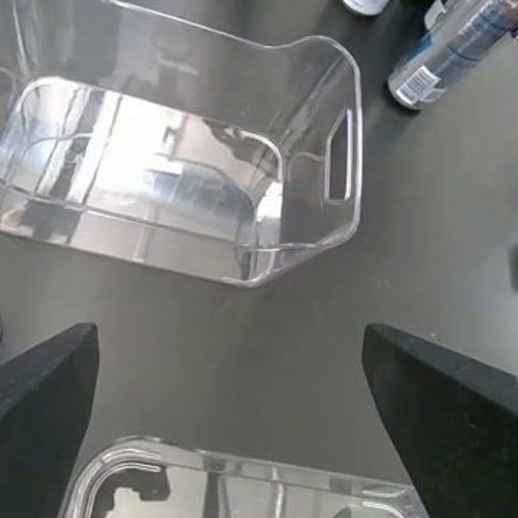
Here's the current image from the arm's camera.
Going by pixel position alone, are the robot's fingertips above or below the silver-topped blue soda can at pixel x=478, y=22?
Below.
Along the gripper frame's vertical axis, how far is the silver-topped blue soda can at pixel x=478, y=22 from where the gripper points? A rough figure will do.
11 centimetres up.
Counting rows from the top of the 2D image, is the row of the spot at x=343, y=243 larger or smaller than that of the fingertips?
Smaller.
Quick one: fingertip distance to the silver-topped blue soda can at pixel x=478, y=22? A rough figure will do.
40 centimetres.
